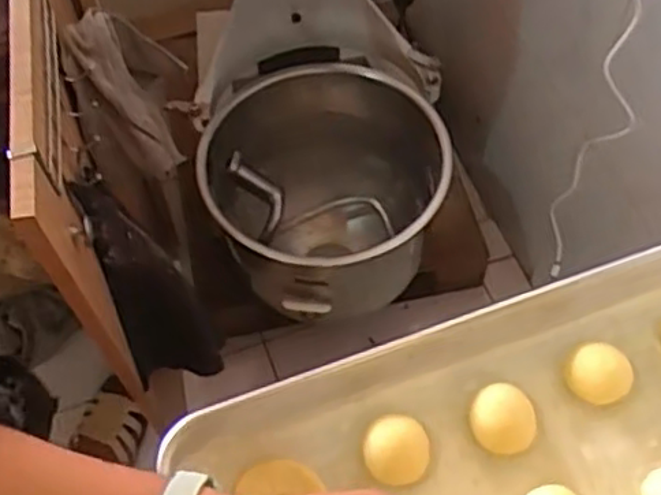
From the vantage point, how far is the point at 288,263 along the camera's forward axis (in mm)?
1018

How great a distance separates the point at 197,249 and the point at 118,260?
558mm

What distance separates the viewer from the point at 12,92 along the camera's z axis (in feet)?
2.235

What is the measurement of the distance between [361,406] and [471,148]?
969mm

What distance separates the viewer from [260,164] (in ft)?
4.129

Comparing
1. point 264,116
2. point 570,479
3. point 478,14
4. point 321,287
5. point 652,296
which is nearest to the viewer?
point 570,479

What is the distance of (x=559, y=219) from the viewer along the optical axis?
3.162 ft

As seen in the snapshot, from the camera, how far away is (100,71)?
0.804m

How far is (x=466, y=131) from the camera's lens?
4.728 ft

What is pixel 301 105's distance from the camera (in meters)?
1.200

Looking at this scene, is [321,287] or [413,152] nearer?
[321,287]

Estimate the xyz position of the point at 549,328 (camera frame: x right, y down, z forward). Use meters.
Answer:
(0.158, 0.059, 0.592)

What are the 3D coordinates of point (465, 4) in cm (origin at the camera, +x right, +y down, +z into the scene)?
(21.9, -39.6, 133.8)

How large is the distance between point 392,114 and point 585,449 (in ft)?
2.426

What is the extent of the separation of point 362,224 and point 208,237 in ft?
0.873

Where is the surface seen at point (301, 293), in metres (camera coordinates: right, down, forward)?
(-0.038, 0.060, 1.060)

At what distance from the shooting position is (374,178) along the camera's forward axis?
127.1 centimetres

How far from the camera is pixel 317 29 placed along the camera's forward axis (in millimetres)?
1222

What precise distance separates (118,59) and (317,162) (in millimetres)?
499

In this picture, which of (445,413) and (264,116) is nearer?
(445,413)

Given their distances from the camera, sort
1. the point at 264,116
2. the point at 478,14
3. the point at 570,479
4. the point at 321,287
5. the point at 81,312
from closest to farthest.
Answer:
the point at 570,479, the point at 81,312, the point at 321,287, the point at 264,116, the point at 478,14

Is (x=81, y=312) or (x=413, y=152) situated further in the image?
(x=413, y=152)

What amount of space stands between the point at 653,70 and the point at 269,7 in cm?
55.6
